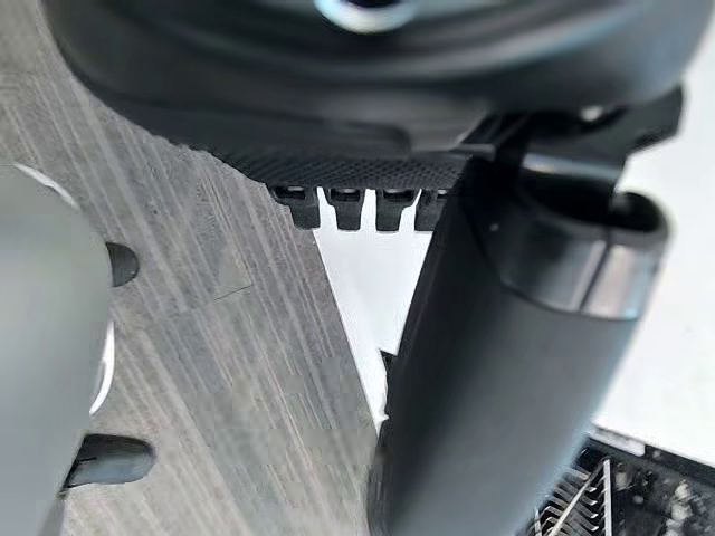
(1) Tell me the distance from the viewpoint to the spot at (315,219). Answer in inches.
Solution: 5.6 in
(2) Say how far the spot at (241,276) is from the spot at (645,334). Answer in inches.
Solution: 22.2 in
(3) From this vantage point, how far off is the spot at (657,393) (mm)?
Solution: 286 mm
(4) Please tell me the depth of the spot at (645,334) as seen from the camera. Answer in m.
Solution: 0.276 m
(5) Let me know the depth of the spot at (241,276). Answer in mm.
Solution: 597 mm
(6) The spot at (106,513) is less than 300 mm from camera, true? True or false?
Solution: false
